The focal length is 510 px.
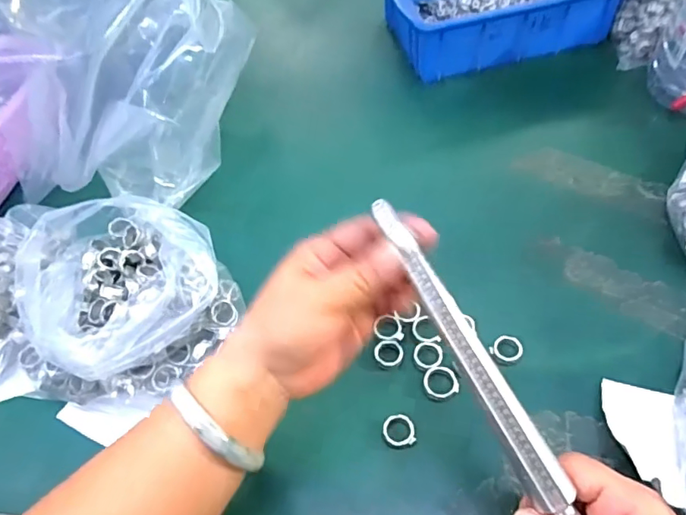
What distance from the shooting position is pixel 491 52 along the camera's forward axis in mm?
558

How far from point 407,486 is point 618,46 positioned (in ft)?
1.71

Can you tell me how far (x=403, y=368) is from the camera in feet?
1.22

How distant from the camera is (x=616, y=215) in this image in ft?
1.44

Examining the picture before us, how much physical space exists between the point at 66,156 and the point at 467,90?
41.1 centimetres

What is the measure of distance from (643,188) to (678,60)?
0.465ft

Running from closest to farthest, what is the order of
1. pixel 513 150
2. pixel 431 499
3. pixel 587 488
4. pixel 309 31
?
pixel 587 488 < pixel 431 499 < pixel 513 150 < pixel 309 31

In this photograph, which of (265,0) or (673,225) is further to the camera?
(265,0)

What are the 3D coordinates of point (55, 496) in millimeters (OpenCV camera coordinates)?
(-149, 123, 264)

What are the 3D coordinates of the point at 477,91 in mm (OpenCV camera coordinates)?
(147, -181, 558)

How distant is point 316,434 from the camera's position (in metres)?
0.36

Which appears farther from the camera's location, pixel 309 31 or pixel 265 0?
pixel 265 0

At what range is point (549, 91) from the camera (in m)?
0.55

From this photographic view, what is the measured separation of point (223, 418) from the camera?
265 mm

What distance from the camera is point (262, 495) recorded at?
0.33m

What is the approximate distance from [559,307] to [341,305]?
21.7 centimetres

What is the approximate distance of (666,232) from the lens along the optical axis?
1.392ft

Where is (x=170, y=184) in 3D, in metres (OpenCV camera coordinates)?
(-0.166, -0.070, 0.491)

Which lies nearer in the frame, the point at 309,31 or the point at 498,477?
the point at 498,477

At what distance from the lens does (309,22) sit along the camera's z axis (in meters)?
0.68

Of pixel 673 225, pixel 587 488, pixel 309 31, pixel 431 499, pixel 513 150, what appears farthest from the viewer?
pixel 309 31

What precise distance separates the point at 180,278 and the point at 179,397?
11.6 cm

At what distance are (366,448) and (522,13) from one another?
45.5 centimetres
